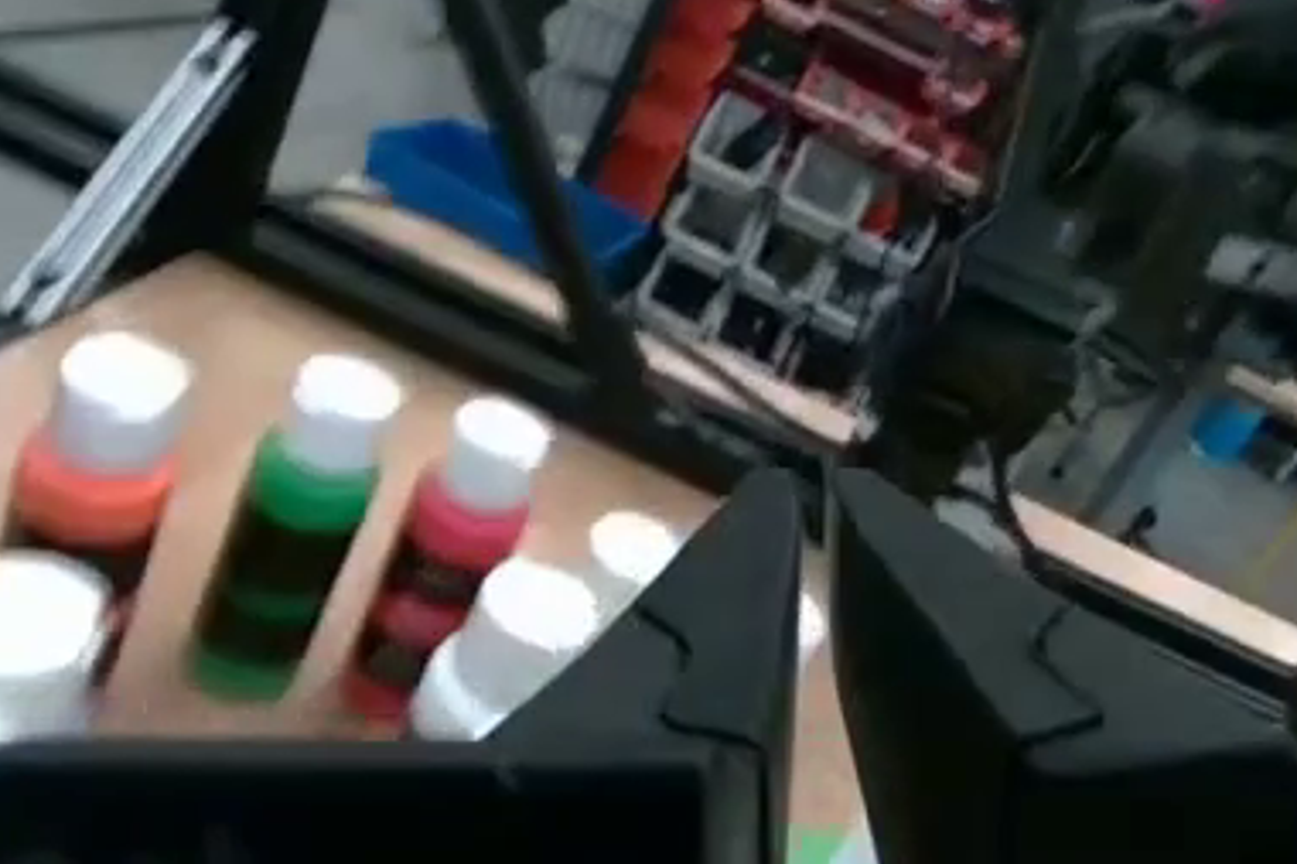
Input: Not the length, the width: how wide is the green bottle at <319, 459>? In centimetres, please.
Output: approximately 3.1 centimetres
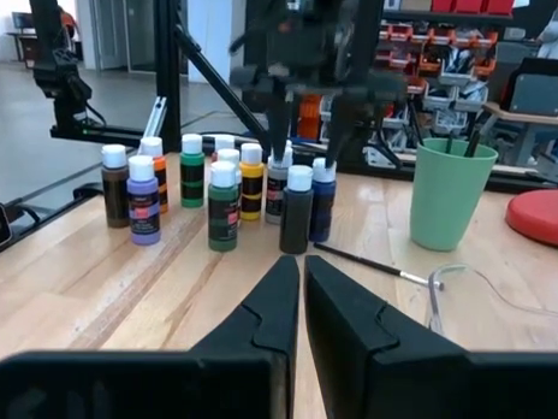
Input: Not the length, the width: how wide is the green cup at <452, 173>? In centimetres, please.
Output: approximately 7.2 centimetres
